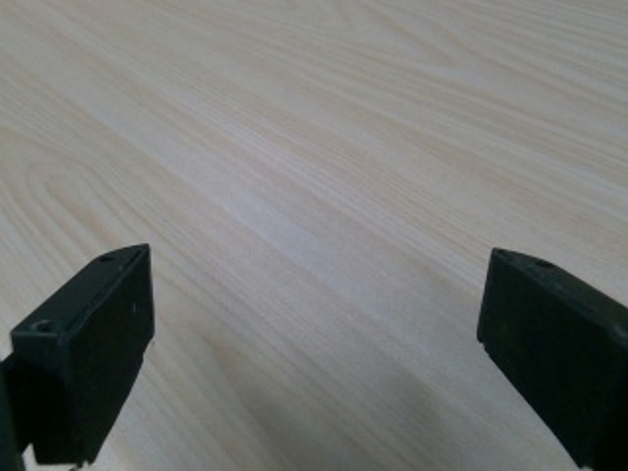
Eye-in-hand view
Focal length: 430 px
Question: How far apart are the point at (x=20, y=179) and the point at (x=14, y=207) in real space, point to point?
Answer: 1.5 centimeters

Question: How long would a straight line from the point at (x=220, y=42) to the point at (x=546, y=175) be?
Answer: 16.8 centimeters

Question: At what distance from the camera does the point at (x=575, y=132) appear?
Answer: 18.4 centimeters

